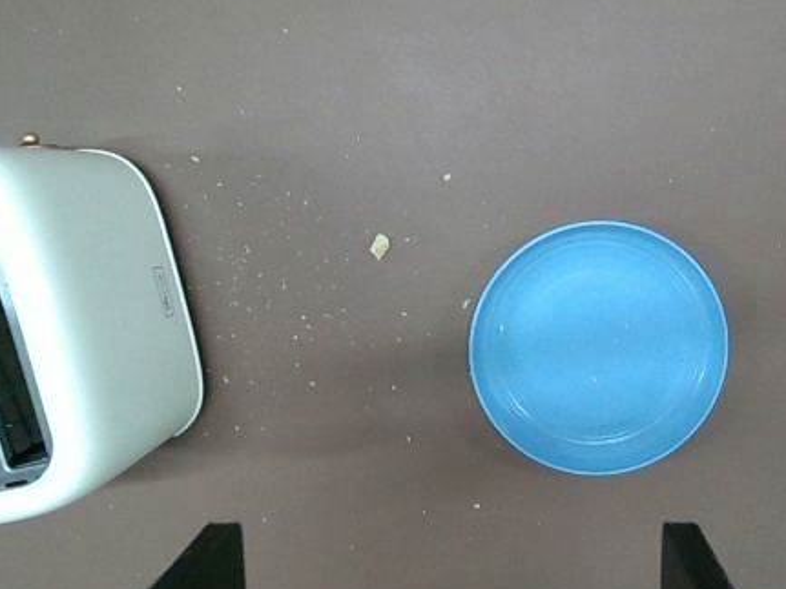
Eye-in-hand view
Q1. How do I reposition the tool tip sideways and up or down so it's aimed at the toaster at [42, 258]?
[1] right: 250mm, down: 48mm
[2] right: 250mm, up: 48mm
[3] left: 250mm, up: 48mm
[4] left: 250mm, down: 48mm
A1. [3]

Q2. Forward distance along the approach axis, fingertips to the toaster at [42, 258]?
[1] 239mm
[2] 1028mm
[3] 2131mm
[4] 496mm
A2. [1]

